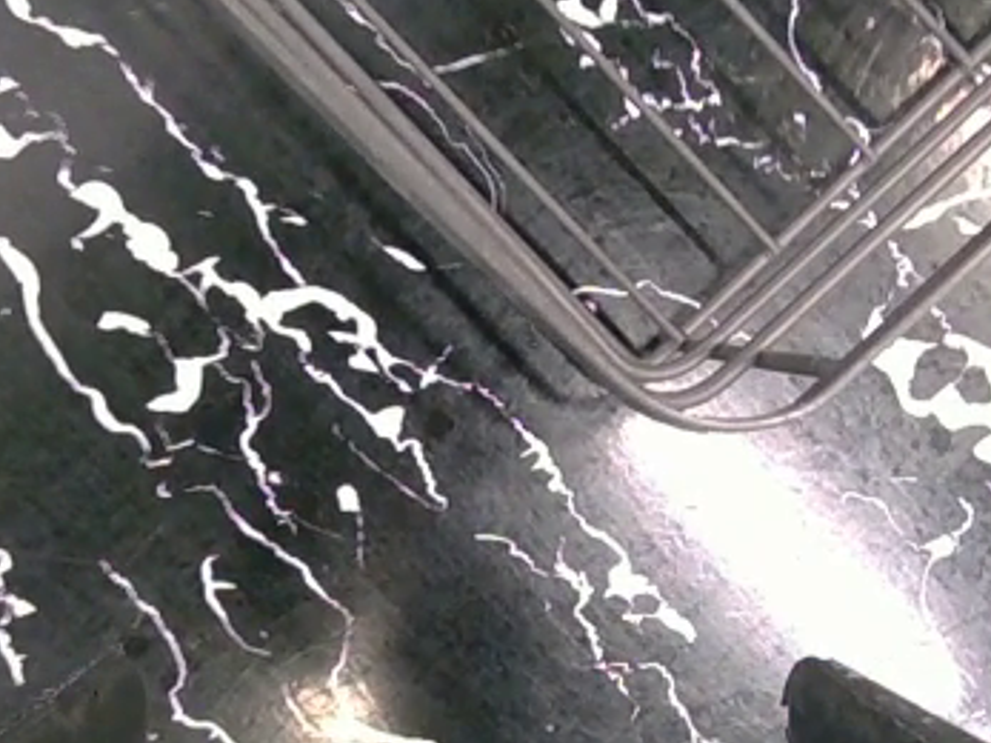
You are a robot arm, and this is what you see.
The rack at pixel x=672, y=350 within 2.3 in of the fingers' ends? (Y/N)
N.
